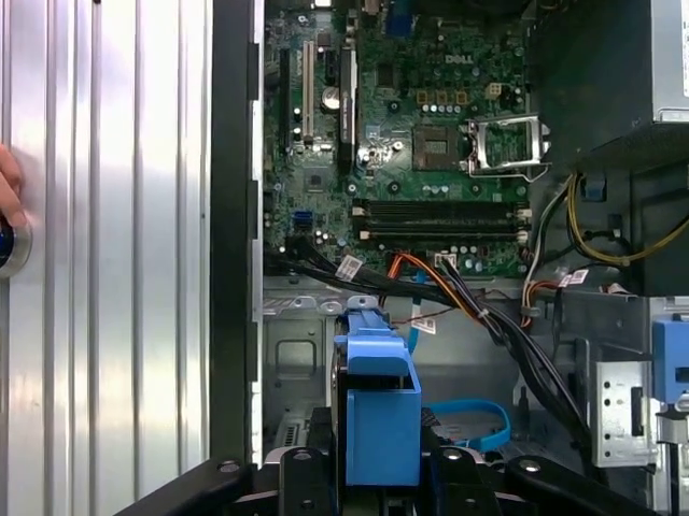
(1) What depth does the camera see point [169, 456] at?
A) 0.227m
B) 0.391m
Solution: B)
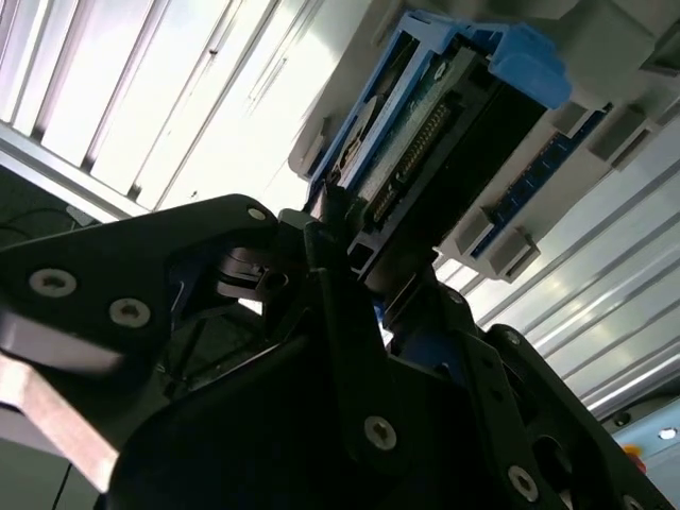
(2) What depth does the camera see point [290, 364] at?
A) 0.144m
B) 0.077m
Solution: B)
